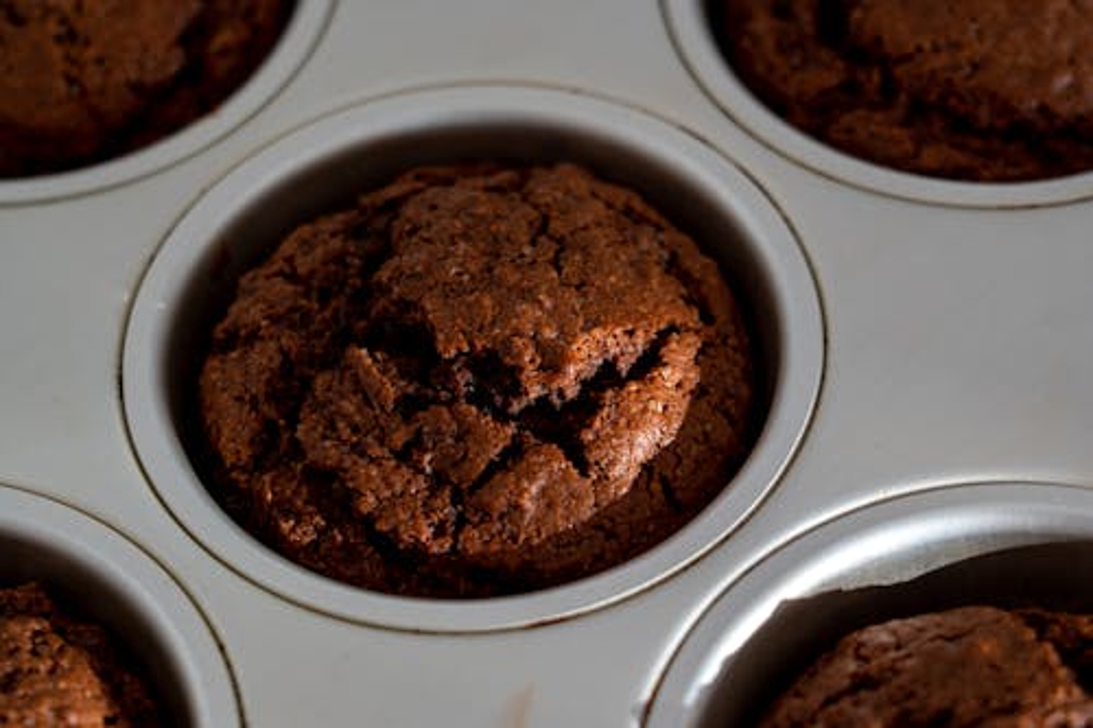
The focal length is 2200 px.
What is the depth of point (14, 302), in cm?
24.1
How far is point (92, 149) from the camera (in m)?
0.259
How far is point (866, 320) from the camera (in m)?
0.234
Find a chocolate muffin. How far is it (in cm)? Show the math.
Position in the image: (475, 383)
Edges: (204, 423), (746, 348)
Size in pixels = sqrt((746 - 204)**2 + (423 - 348)**2) = 547 px
Actual size ~ 5.7 cm
Distance = focal length * actual size / size in pixels = 2200 * 5.7 / 547 = 22.9 cm
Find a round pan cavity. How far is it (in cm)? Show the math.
Position in the image: (444, 141)
Edges: (130, 344), (805, 272)
Size in pixels = sqrt((805 - 130)**2 + (344 - 272)**2) = 679 px
Actual size ~ 7.6 cm
Distance = focal length * actual size / size in pixels = 2200 * 7.6 / 679 = 24.6 cm
